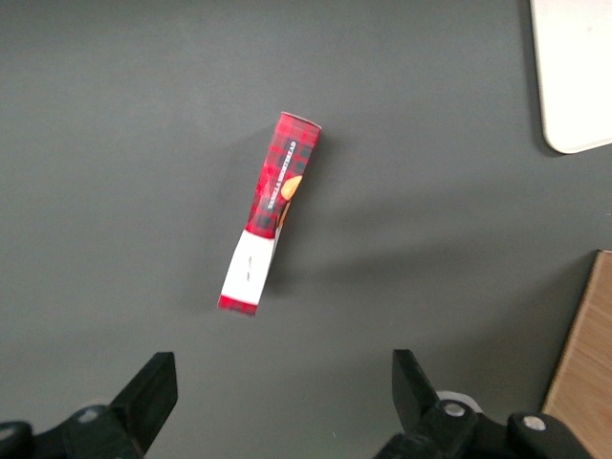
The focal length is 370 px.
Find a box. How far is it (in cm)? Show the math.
Location: (273, 211)
Opposite edges: (237, 310), (302, 118)
Span in the image = sqrt((302 - 237)**2 + (310 - 118)**2) = 203 px
Real span ~ 20.3 cm
Distance = focal length * real span / span in the image = 370 * 20.3 / 203 = 37.0 cm
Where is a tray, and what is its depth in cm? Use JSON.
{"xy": [574, 67], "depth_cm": 44.1}
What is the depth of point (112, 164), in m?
0.445
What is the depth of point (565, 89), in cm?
44.7
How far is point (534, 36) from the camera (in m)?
0.432
